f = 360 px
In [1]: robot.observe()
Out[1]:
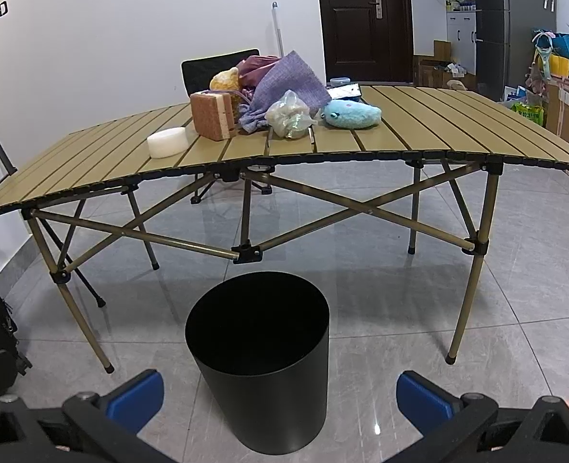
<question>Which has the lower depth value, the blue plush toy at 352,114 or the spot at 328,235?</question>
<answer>blue plush toy at 352,114</answer>
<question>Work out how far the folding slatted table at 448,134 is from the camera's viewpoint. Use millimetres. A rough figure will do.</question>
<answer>484</answer>
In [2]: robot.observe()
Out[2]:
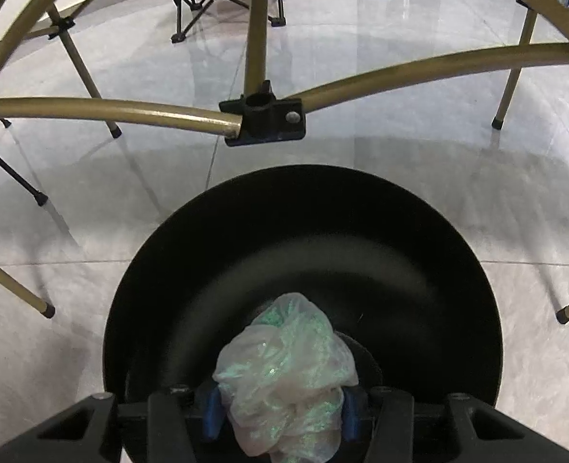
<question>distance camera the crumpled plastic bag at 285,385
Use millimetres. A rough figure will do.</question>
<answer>101</answer>
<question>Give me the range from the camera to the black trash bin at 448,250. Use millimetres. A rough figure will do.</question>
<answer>202</answer>
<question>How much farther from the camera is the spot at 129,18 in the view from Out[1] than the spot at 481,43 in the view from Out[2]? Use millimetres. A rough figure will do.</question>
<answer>853</answer>
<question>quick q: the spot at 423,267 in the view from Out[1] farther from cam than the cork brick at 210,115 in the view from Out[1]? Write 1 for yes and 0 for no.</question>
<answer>1</answer>
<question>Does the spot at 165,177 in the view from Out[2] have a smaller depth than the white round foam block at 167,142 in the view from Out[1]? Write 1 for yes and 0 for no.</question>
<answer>0</answer>
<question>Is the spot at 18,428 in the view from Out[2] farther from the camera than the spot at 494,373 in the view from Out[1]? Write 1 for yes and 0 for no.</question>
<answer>0</answer>
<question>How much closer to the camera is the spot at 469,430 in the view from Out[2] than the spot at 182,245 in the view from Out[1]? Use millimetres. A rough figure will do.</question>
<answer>519</answer>
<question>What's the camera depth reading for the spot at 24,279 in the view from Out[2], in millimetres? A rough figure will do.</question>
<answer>551</answer>
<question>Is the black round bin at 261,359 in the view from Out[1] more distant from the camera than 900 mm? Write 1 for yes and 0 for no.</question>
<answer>0</answer>
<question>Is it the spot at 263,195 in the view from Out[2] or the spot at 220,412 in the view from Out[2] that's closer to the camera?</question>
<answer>spot at 220,412 in the view from Out[2]</answer>
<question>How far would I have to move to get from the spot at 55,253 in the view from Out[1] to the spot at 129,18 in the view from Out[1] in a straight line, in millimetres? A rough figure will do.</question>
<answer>1456</answer>
